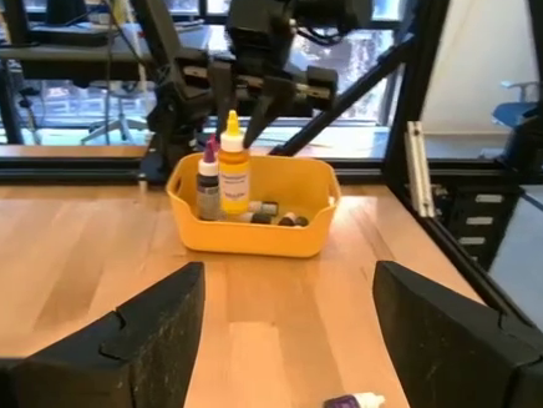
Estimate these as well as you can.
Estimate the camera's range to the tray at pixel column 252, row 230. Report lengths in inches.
18.2 in
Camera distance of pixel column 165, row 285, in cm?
8.7 cm
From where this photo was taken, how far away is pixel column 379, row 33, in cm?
326.7 cm
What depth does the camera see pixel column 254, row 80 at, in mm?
448 mm
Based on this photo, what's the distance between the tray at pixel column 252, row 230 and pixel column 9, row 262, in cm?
28.4 cm
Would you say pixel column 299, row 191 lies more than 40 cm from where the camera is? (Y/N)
Y
